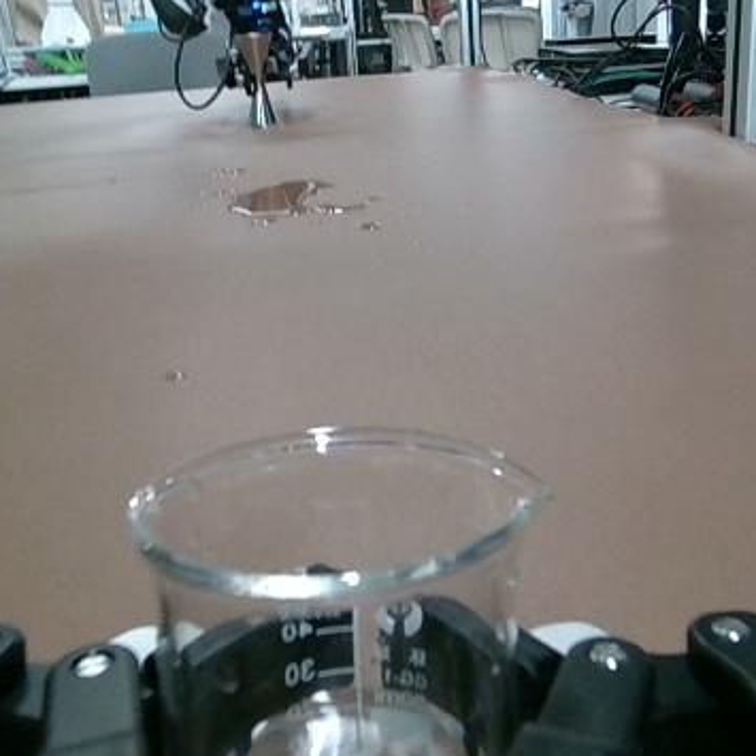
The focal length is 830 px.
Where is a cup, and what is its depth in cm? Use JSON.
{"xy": [395, 633], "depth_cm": 10.0}
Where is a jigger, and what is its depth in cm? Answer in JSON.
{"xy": [254, 45], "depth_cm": 108.0}
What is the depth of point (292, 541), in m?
0.132
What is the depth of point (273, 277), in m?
0.464
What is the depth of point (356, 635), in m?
0.098
